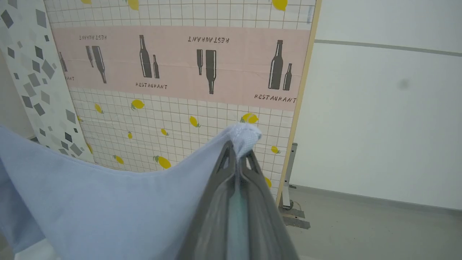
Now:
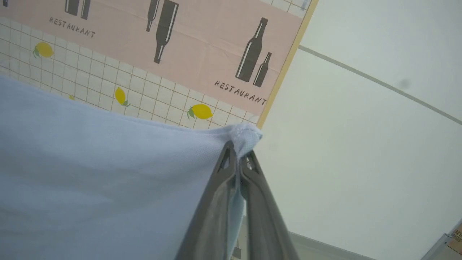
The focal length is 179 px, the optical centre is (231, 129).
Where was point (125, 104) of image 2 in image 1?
[198, 125]
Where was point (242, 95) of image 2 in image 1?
[276, 99]
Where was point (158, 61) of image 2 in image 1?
[212, 92]
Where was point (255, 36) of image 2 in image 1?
[276, 54]
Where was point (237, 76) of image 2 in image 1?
[270, 87]
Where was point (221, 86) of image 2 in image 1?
[260, 97]
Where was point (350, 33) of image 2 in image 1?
[360, 14]
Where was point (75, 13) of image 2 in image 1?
[150, 76]
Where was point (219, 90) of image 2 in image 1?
[258, 100]
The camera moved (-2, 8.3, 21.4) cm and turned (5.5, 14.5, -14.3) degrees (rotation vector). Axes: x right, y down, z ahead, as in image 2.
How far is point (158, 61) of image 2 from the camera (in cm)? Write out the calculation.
Match in image 1: (212, 92)
Lens distortion: small
Without the rotation = (212, 92) rotated by (-5.5, -14.5, 14.3) degrees = (173, 99)
Shift in y = 99 - 61 = 38 px
Pixels from centre = 99 - 129 = -30 px
Depth = (focal length * move down - pixels from centre * move ahead) / shift = (179 * 8.3 - (-30) * 21.4) / 38 = (1485.7 - (-642)) / 38 = 2127.7 / 38 = 56.0 cm
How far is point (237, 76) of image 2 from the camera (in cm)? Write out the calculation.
Match in image 1: (270, 87)
Lens distortion: small
Without the rotation = (270, 87) rotated by (-5.5, -14.5, 14.3) degrees = (231, 110)
Shift in y = 110 - 76 = 34 px
Pixels from centre = 110 - 129 = -19 px
Depth = (focal length * move down - pixels from centre * move ahead) / shift = (179 * 8.3 - (-19) * 21.4) / 34 = (1485.7 - (-406.6)) / 34 = 1892.3 / 34 = 55.7 cm
